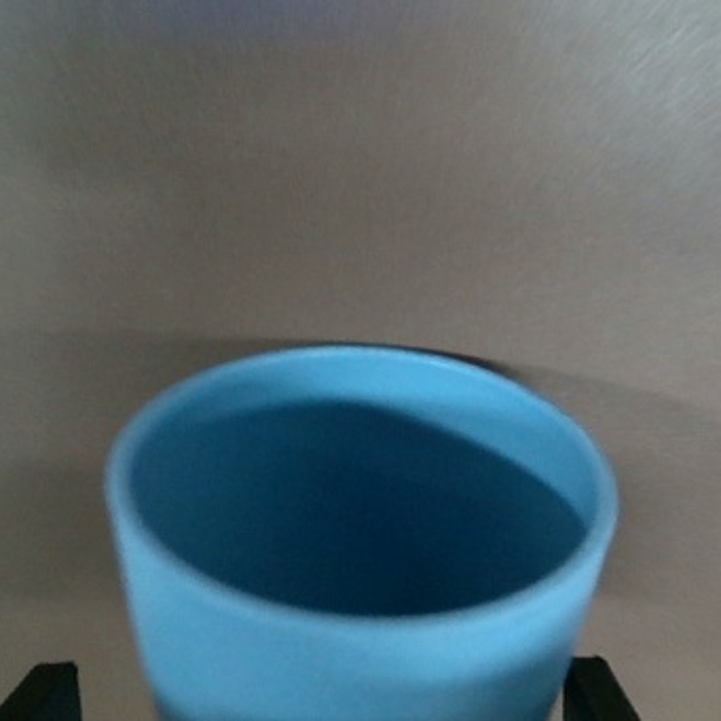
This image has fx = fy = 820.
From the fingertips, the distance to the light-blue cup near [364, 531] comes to 2.9 cm.
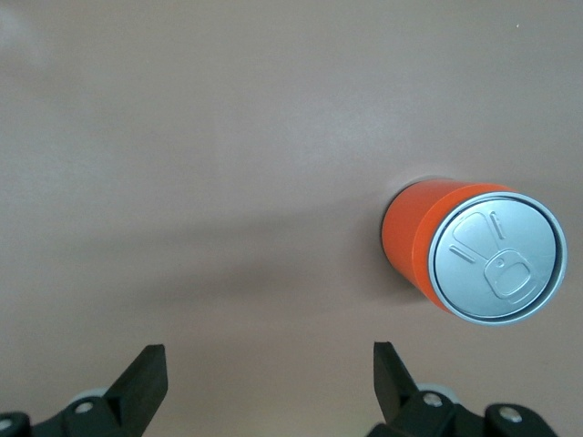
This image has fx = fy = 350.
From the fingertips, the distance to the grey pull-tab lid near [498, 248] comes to 36.1 cm.
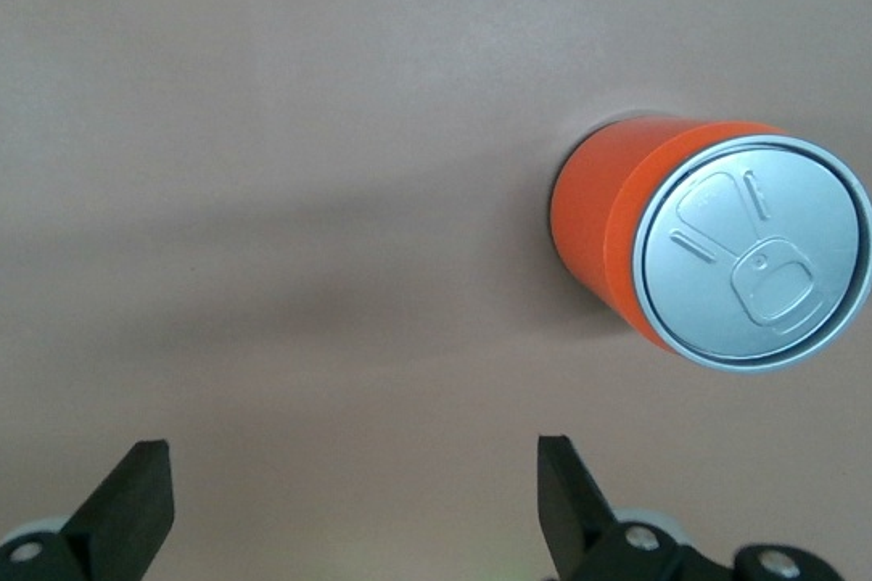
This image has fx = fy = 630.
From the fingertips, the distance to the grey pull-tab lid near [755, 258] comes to 36.0 cm.
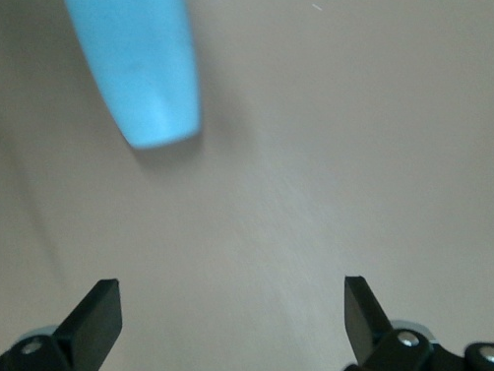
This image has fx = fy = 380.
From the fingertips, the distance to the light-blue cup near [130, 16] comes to 16.8 cm.
